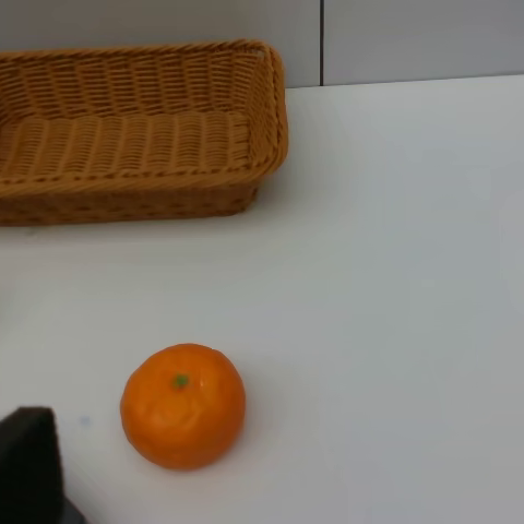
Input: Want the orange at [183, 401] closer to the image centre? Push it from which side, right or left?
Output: left
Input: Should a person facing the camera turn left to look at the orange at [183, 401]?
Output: no
